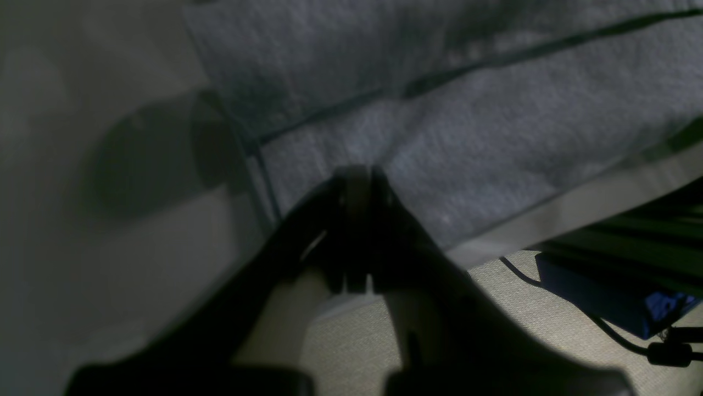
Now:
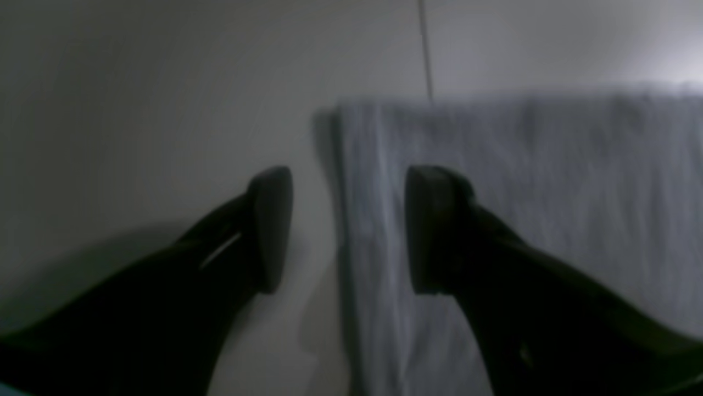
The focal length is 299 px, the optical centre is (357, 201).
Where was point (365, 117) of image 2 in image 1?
out of view
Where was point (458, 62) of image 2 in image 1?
out of view
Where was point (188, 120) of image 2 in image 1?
out of view
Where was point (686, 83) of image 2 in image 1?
out of view
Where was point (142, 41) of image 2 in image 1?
out of view
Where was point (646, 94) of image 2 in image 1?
out of view
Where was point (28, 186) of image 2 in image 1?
out of view
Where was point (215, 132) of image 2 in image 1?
out of view
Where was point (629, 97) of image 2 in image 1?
out of view
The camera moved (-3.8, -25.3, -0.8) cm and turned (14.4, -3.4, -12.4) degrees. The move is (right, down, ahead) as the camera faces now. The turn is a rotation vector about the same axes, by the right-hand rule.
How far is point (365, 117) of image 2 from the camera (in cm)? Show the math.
In image 1: out of view, so can't triangulate
Estimated depth: about 16.2 cm
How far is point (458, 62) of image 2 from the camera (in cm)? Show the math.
In image 1: out of view, so can't triangulate
Estimated depth: about 16.9 cm
